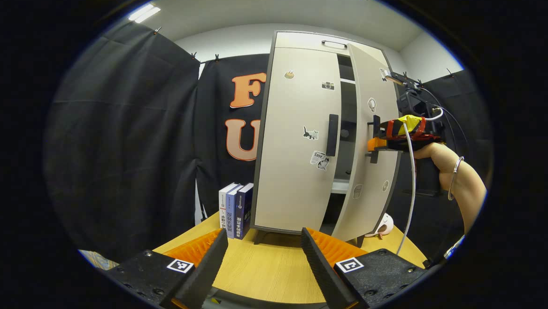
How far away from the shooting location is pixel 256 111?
3.071 ft

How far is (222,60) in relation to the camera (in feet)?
3.257

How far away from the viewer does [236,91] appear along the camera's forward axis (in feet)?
3.139

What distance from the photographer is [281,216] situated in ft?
1.670

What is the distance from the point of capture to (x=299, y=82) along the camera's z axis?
46.3 cm

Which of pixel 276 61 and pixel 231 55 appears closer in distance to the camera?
pixel 276 61

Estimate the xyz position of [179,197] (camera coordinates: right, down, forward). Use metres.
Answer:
(-0.669, 0.344, 0.872)

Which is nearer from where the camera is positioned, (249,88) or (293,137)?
(293,137)

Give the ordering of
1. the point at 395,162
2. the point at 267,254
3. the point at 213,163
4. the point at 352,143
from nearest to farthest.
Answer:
the point at 395,162, the point at 267,254, the point at 352,143, the point at 213,163

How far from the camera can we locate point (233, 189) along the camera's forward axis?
607 mm

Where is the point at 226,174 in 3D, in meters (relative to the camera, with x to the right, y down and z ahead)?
(-0.339, 0.164, 1.029)

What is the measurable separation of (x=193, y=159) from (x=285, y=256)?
0.930 m

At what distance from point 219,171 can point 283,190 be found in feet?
2.354

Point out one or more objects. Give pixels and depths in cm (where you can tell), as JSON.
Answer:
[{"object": "beige double-door shoe cabinet", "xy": [294, 150], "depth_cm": 48.3}, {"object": "cable", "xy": [413, 188]}, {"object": "wooden table", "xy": [266, 273]}]

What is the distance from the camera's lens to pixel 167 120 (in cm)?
72.5

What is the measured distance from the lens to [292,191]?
0.496 m

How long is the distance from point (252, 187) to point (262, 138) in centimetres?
27.0

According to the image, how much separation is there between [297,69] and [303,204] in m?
0.547
